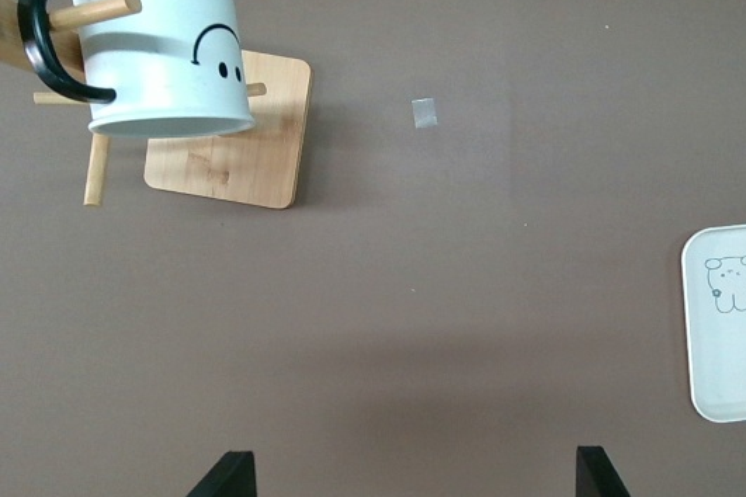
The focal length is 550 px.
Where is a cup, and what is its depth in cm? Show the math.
Position in the image: (163, 66)
Edges: (35, 70), (238, 36)
Size in pixels = √((238 - 35)² + (70 - 36)²) = 206 px
True size ≈ 10.9 cm
Depth = focal length × true size / size in pixels = 550 × 10.9 / 206 = 29.1 cm
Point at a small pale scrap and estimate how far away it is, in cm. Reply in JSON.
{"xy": [423, 108], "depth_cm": 58.6}
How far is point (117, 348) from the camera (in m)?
0.60
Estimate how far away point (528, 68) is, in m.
0.58
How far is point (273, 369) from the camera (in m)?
0.60
